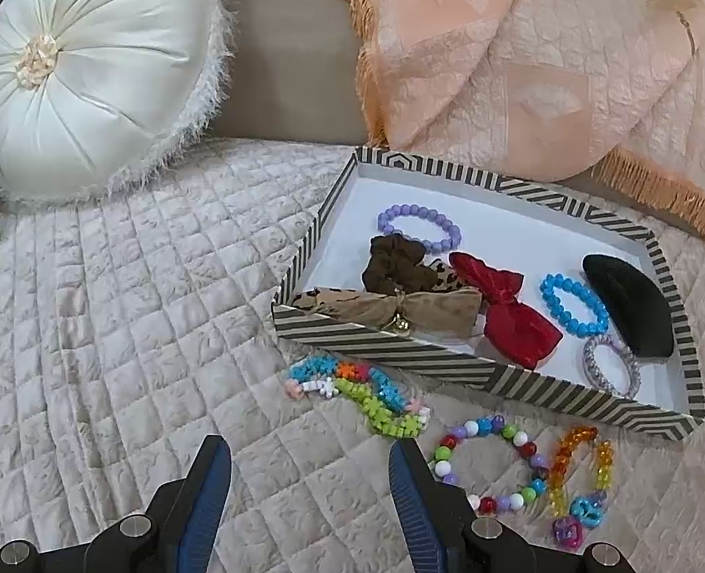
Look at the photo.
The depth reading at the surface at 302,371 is 26.2 cm.
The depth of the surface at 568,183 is 46.5 cm.
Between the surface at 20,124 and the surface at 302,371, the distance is 43.9 cm.
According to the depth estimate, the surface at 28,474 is 19.5 cm from the camera.
